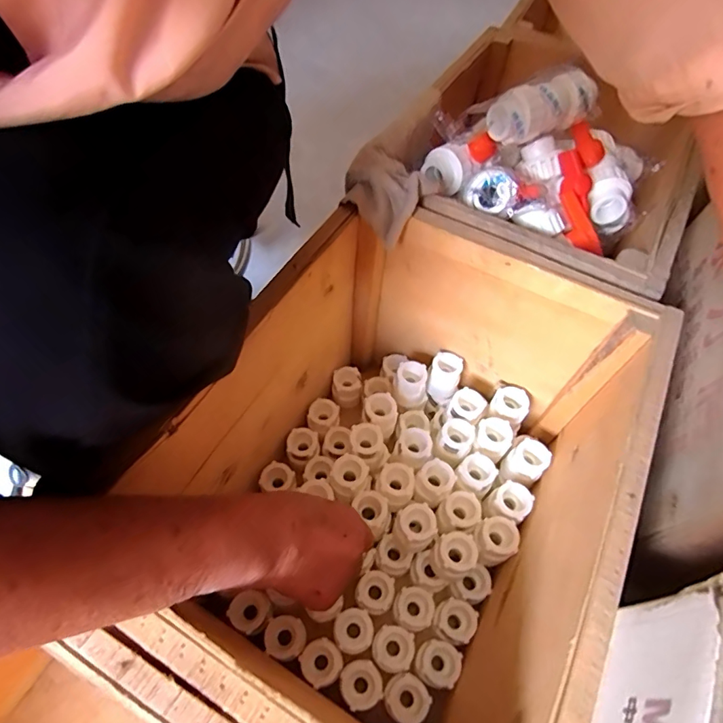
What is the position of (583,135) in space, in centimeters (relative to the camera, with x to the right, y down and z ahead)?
(23.9, -24.3, 51.8)

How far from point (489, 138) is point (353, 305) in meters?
0.23

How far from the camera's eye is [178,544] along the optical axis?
23.6cm

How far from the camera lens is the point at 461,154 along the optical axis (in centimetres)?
51.8

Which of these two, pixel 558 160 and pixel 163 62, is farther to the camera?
pixel 558 160

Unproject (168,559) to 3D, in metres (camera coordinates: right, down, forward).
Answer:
(-0.100, 0.103, 0.229)

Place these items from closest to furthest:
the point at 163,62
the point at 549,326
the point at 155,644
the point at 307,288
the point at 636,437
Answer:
the point at 163,62 → the point at 155,644 → the point at 636,437 → the point at 307,288 → the point at 549,326

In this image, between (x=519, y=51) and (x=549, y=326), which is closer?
(x=549, y=326)

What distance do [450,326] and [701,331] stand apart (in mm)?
229

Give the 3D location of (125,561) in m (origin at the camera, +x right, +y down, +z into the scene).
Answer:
(-0.113, 0.097, 0.212)

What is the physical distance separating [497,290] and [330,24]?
1429 mm

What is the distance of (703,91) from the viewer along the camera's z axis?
0.691 feet

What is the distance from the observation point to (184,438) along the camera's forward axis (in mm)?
328

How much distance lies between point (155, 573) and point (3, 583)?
2.57 inches

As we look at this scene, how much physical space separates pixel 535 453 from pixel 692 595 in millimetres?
297

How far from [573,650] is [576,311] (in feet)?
0.94

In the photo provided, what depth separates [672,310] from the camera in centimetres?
39.4

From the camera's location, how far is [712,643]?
17.2 centimetres

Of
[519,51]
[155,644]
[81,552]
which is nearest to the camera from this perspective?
[81,552]

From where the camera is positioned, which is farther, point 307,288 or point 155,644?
point 307,288

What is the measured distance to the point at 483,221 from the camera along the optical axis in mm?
445

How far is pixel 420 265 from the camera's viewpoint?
19.29 inches

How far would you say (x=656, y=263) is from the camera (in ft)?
1.41
